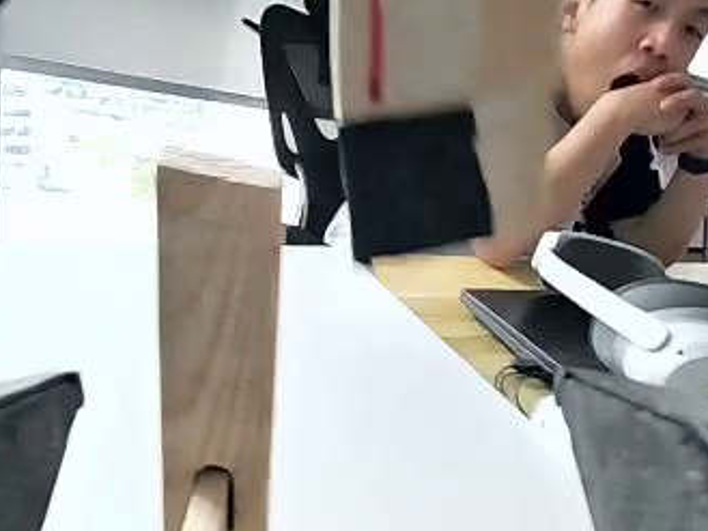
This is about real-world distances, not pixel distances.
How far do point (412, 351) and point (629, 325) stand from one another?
0.195m

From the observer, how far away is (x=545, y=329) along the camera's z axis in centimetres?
70.4

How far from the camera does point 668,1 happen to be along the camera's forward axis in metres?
0.909

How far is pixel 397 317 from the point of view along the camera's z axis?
66.8 cm

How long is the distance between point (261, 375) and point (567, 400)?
6.6cm

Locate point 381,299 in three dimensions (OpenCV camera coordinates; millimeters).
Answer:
(29, 38, 696)

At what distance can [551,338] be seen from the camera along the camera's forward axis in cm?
69.0

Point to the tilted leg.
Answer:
(218,439)

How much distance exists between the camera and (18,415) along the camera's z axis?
3.14 inches

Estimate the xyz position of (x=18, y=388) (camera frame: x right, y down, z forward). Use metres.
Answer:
(-0.045, 0.016, 0.084)

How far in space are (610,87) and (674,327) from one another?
497 millimetres

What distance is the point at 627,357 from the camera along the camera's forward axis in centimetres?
60.3

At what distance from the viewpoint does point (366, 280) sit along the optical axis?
0.733m

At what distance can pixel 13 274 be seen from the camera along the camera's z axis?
0.554 metres
